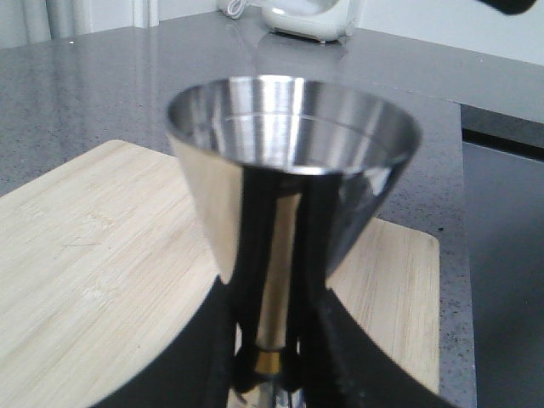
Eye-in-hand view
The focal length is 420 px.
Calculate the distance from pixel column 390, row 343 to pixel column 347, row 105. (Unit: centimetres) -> 15.3 centimetres.
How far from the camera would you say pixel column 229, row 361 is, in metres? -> 0.075 metres.
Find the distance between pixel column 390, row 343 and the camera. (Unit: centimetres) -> 21.5 centimetres.
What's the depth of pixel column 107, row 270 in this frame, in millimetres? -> 232 millimetres.
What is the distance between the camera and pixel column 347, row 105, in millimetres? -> 108 millimetres.
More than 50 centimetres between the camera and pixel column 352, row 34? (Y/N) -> Y.
